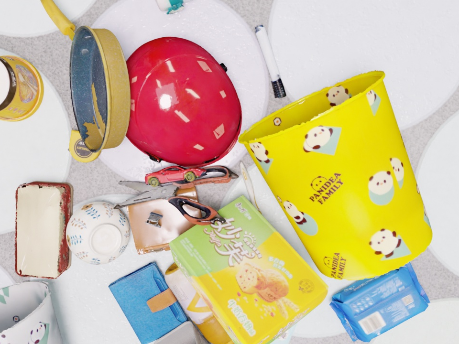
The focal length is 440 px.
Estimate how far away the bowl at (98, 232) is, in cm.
76.8
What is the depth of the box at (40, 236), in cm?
78.6
